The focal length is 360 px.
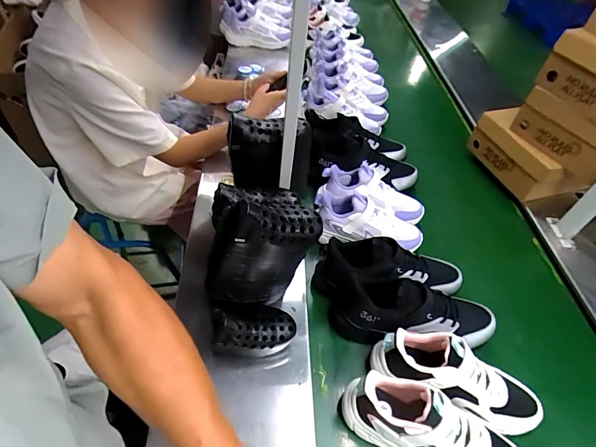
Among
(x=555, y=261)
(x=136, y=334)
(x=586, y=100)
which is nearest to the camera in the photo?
(x=136, y=334)

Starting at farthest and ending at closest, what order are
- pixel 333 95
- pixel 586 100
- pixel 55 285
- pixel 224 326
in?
pixel 333 95
pixel 586 100
pixel 224 326
pixel 55 285

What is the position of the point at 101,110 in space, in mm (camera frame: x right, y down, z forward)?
(-414, -238, 762)

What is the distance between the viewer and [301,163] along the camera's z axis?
2.592 ft

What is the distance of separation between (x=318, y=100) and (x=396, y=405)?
2.673ft

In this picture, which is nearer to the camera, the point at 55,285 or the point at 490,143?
the point at 55,285

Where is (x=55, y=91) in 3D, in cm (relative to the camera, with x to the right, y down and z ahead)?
(-51.3, -27.9, 76.6)

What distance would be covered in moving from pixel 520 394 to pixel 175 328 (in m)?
0.54

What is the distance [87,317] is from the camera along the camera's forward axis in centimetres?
30.9

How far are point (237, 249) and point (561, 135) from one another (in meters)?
0.80

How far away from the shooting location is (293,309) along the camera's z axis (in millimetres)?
655

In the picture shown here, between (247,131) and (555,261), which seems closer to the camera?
(247,131)

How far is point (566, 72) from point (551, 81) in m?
0.05

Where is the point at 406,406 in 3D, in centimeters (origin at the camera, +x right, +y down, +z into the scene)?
(16.7, 28.1, 55.6)

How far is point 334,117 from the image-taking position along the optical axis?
973mm

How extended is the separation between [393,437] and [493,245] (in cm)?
53.2

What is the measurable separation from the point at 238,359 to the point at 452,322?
0.36 metres

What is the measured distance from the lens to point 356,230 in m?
0.75

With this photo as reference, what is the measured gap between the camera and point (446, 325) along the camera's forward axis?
61.4 cm

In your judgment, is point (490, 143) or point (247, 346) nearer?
point (247, 346)

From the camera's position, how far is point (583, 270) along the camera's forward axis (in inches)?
31.64

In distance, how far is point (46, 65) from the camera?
0.73m

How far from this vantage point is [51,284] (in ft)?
0.87
